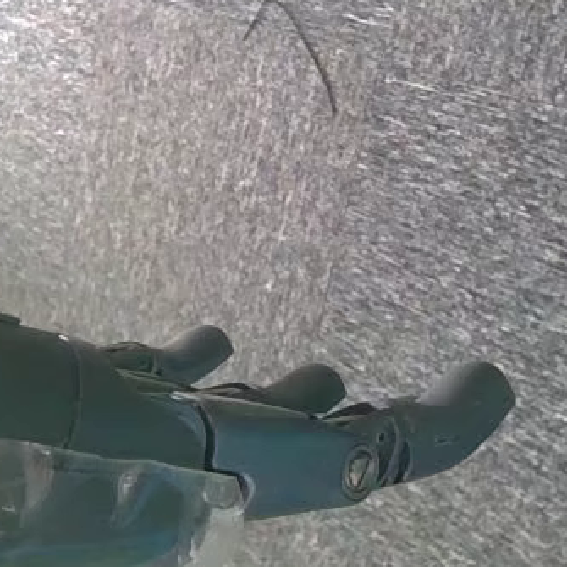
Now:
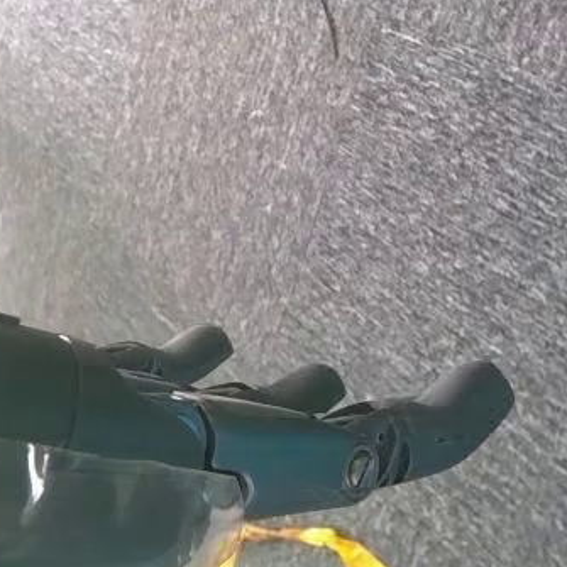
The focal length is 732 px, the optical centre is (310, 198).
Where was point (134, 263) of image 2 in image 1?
hidden
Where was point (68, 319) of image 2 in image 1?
hidden
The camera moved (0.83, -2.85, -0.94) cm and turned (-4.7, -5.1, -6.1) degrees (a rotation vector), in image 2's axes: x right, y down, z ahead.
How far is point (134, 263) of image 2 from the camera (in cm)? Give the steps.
Same point in image 1: hidden, so can't triangulate
Estimated depth ≈ 122.6 cm
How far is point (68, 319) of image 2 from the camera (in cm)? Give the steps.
Same point in image 1: hidden, so can't triangulate
Estimated depth ≈ 143.5 cm
